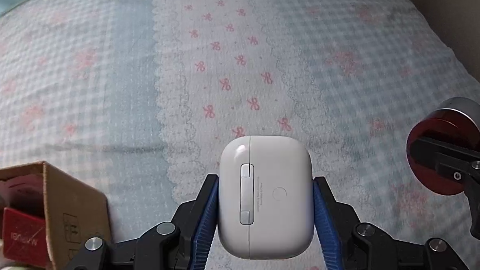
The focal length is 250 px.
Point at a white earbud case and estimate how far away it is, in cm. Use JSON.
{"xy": [265, 198], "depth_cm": 9.5}
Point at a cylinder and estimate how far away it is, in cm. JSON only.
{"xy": [439, 129], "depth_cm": 11.9}
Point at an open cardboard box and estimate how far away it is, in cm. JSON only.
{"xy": [63, 208], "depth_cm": 12.4}
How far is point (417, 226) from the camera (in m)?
0.215
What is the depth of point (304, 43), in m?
0.314
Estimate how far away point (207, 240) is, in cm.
8.0
